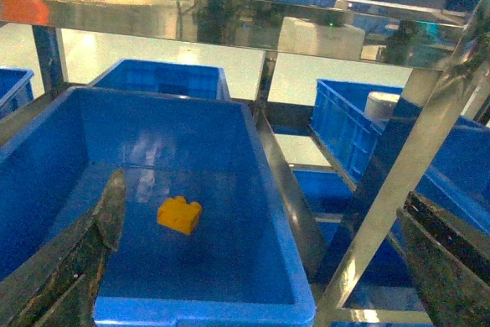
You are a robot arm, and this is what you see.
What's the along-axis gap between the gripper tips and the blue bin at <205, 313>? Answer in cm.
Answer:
8.1 cm more.
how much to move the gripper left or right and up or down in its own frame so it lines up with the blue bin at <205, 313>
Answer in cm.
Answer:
You'd move 2.7 cm to the left and 18.6 cm down.
